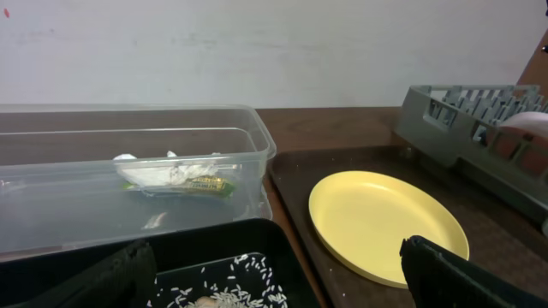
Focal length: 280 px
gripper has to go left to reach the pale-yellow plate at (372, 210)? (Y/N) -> N.
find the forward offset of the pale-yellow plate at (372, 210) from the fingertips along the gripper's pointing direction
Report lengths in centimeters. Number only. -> 22.8
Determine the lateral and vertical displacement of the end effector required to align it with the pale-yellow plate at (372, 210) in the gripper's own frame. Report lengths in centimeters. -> right 12.7, down 15.6
